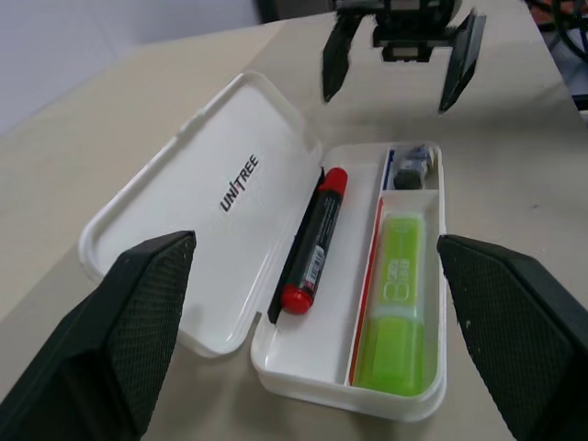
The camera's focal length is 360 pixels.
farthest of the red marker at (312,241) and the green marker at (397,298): the red marker
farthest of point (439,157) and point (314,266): point (439,157)
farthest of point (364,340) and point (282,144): point (282,144)
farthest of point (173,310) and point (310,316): point (310,316)
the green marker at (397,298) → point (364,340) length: 2.6 centimeters
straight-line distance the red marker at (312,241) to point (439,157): 12.1 centimeters
